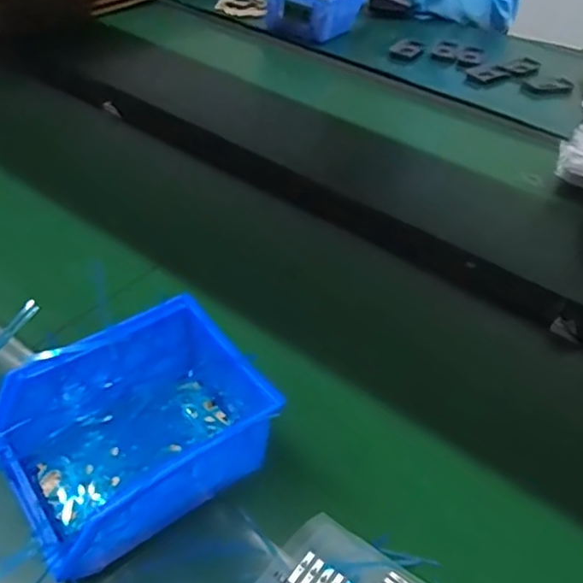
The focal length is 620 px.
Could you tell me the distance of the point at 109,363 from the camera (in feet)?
1.234

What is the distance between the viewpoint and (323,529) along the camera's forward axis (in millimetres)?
359

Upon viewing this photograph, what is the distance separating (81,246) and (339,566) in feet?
1.811

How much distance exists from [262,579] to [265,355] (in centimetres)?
43.2

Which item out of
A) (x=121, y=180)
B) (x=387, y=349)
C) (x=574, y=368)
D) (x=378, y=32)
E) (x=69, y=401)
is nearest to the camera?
(x=69, y=401)

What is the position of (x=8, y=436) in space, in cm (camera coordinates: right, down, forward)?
(-16.3, 8.4, 35.3)

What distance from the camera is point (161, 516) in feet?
1.114

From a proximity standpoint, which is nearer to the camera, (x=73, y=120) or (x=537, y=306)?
(x=537, y=306)

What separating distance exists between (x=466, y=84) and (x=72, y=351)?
2.467 feet

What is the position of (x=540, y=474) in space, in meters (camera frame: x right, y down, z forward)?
(0.216, 0.158, 0.535)

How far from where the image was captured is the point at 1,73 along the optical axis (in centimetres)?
93.9

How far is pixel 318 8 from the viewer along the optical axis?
0.928 meters

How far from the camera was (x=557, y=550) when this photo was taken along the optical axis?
49.7cm

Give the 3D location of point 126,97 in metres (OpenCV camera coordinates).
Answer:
(-0.198, -0.232, 0.741)

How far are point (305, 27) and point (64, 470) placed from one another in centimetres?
80.9

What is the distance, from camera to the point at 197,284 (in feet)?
2.541

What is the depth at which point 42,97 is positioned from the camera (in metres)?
0.895

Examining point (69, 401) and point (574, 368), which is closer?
point (69, 401)

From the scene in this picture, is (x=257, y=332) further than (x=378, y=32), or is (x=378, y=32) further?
(x=378, y=32)

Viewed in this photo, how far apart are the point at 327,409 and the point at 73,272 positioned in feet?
1.163

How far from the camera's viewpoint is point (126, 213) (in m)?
0.765

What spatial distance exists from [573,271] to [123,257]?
0.536m

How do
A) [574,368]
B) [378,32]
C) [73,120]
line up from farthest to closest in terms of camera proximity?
[378,32], [73,120], [574,368]
